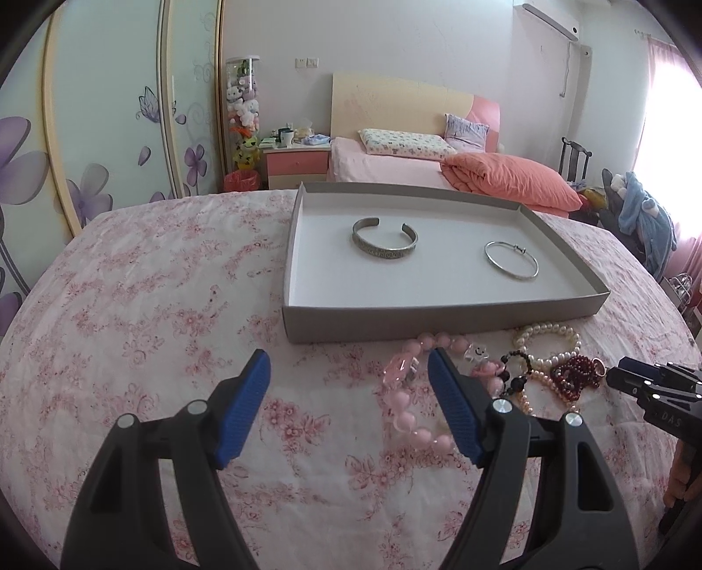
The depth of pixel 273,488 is 10.5 cm.
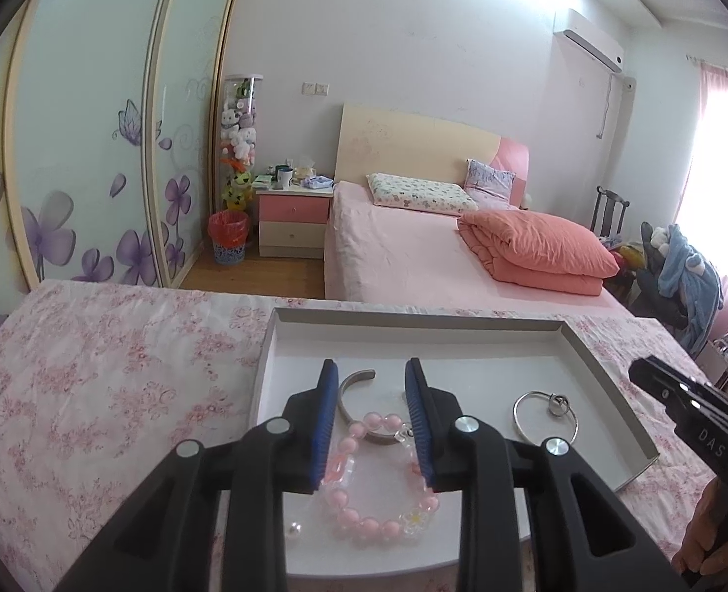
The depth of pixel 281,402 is 21.4 cm.
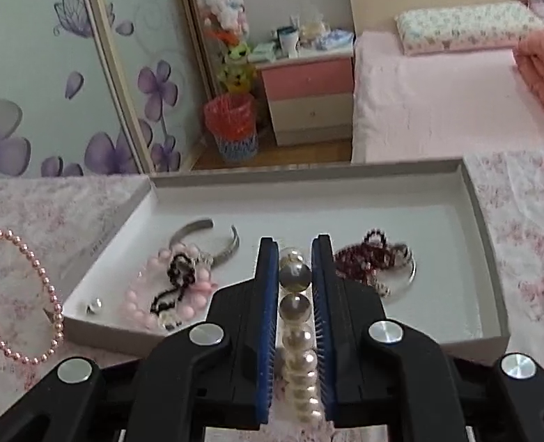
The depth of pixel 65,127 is 135.2 cm.
